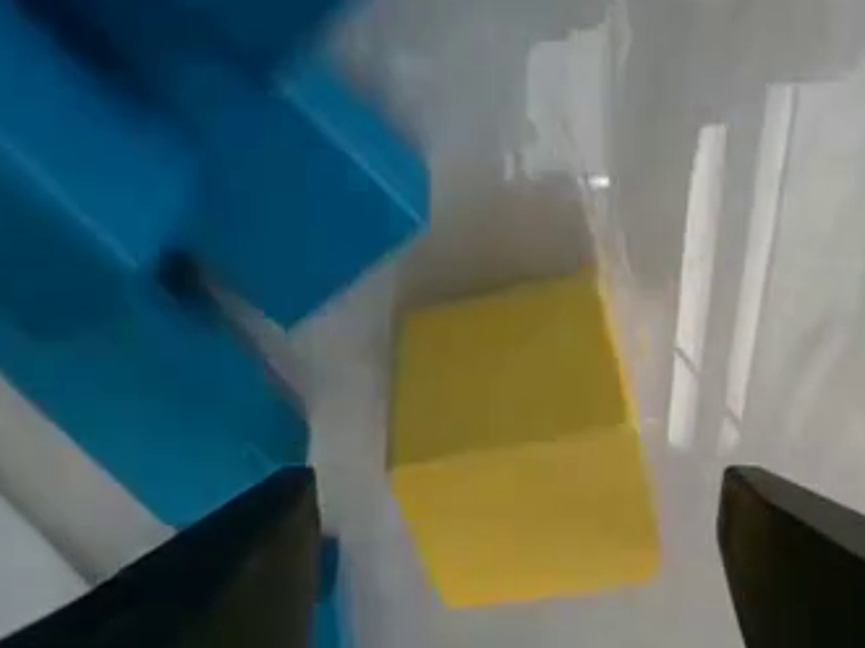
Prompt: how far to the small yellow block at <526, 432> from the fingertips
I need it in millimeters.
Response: about 14 millimeters

